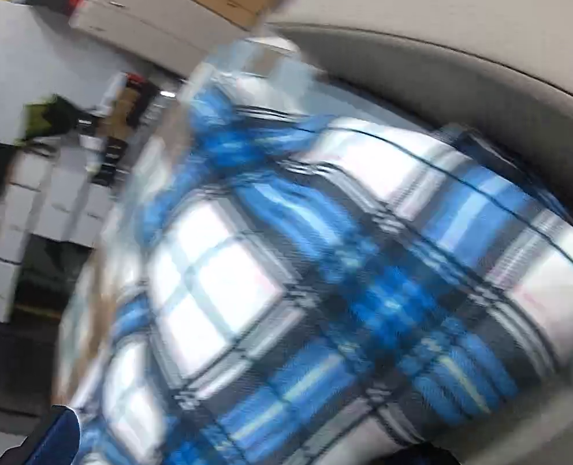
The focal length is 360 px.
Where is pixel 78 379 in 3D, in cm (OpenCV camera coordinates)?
(-31.3, 21.5, 44.2)

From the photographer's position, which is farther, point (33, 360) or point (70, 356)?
point (33, 360)

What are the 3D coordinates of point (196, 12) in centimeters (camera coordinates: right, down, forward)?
(-29.4, -87.1, 116.5)

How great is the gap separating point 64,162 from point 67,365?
105.6cm

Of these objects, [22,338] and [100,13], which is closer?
[100,13]

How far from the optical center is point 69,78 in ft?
4.426

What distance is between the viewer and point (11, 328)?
1371 mm

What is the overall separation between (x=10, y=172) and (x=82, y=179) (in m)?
0.316

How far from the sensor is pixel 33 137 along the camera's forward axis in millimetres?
1185

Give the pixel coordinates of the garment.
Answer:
(333, 299)

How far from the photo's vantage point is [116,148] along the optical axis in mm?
1121

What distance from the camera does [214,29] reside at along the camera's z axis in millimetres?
1231

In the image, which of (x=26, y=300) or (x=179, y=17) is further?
(x=26, y=300)

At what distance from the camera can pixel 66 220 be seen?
1314mm

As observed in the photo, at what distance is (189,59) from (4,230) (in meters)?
1.032

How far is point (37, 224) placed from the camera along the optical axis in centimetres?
124.3

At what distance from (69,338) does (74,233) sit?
1.002 metres

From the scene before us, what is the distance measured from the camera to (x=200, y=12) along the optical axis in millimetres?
1172
